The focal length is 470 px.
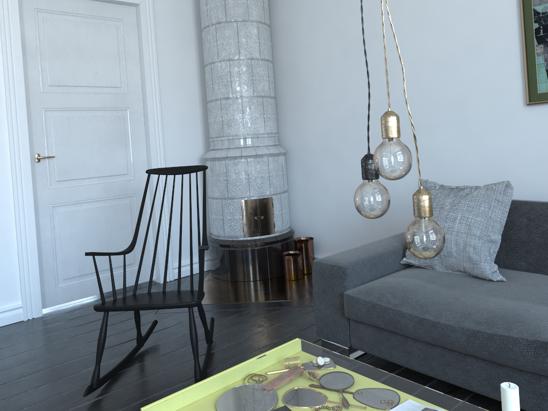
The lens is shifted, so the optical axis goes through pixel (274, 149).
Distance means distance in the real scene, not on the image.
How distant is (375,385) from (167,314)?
879 centimetres

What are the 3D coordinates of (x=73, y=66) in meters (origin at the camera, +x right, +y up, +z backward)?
(-1.55, 0.64, -3.64)

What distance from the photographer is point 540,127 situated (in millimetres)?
2658

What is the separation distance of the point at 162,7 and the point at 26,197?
1.92 m

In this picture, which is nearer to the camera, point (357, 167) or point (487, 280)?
point (487, 280)

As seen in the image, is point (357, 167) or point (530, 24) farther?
point (357, 167)

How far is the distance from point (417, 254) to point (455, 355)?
4.11 feet

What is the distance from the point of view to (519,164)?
108 inches

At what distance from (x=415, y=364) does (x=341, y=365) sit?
32.8ft

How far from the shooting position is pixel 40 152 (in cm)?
346

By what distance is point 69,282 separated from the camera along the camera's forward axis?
357 centimetres

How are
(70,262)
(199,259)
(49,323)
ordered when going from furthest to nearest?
(70,262)
(49,323)
(199,259)

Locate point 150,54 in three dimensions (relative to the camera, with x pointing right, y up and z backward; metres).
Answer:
(-1.05, 0.80, -3.98)

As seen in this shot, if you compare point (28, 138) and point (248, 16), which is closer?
point (28, 138)

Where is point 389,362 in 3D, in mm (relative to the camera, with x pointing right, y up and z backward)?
(563, -1038, -2299)

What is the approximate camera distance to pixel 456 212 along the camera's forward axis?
2.39 metres

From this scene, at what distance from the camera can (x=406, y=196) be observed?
334cm

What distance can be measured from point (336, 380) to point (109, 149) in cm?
877

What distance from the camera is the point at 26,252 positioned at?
10.8 ft

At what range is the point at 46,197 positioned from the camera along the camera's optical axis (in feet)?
11.4

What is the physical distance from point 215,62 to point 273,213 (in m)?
1.35

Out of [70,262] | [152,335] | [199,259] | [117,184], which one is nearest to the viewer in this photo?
[199,259]

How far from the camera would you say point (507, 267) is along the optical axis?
240 cm
